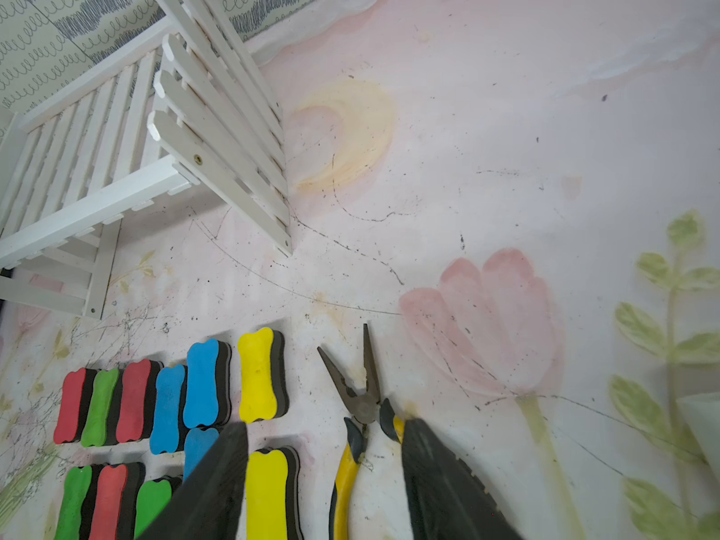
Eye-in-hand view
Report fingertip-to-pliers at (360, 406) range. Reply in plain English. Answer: The fingertips are 14.2 cm from the pliers at (360, 406).
